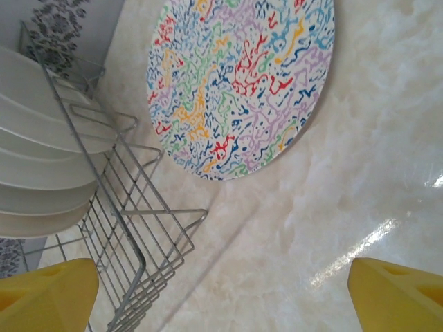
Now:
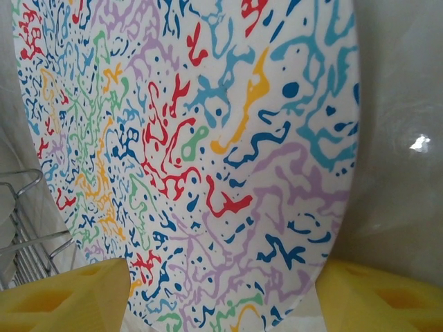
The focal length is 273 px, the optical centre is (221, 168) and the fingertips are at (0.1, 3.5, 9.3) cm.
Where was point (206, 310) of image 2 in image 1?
[263, 149]
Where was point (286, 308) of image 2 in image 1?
[308, 113]
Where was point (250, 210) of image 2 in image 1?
[292, 84]
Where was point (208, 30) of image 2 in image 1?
[278, 14]
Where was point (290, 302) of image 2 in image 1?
[310, 109]
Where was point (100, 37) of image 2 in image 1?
[217, 25]
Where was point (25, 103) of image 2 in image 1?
[148, 70]
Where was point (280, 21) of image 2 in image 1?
[309, 5]
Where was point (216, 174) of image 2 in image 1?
[276, 73]
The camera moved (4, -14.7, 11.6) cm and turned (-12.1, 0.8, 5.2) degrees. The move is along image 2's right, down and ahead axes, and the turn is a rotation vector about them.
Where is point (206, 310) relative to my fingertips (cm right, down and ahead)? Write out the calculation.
In image 1: (263, 149)
Lens distortion: small
Without the rotation = (263, 149) rotated by (12.1, -0.8, -5.2) degrees = (256, 86)
Shift in y = 86 - 310 = -224 px
Pixels from centre = 86 - 168 = -82 px
Depth = (focal length * move down - pixels from centre * move ahead) / shift = (273 * (-14.7) - (-82) * 11.6) / (-224) = (-4013.1 - (-951.2)) / (-224) = -3061.9 / (-224) = 13.7 cm
Right of the camera = (x - centre x) * depth / focal length = (206 - 221) * 13.7 / 273 = -0.8 cm
Down from the camera = (y - centre y) * depth / focal length = (310 - 168) * 13.7 / 273 = 7.1 cm
Offset = (right, down, depth) - fingertips = (-0.8, 7.1, 13.7) - (0.1, 3.5, 9.3) = (-0.9, 3.6, 4.4) cm
Between the fingers? no
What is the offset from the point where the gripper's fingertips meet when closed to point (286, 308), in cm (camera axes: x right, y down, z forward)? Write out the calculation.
In image 1: (308, 113)
Lens distortion: small
Without the rotation = (308, 113) rotated by (12.1, -0.8, -5.2) degrees = (301, 42)
Shift in y = 42 - 308 = -266 px
Pixels from centre = 42 - 168 = -126 px
Depth = (focal length * move down - pixels from centre * move ahead) / shift = (273 * (-14.7) - (-126) * 11.6) / (-266) = (-4013.1 - (-1461.6)) / (-266) = -2551.5 / (-266) = 9.6 cm
Right of the camera = (x - centre x) * depth / focal length = (286 - 221) * 9.6 / 273 = 2.3 cm
Down from the camera = (y - centre y) * depth / focal length = (308 - 168) * 9.6 / 273 = 4.9 cm
Offset = (right, down, depth) - fingertips = (2.3, 4.9, 9.6) - (0.1, 3.5, 9.3) = (2.2, 1.4, 0.3) cm
Between the fingers? maybe
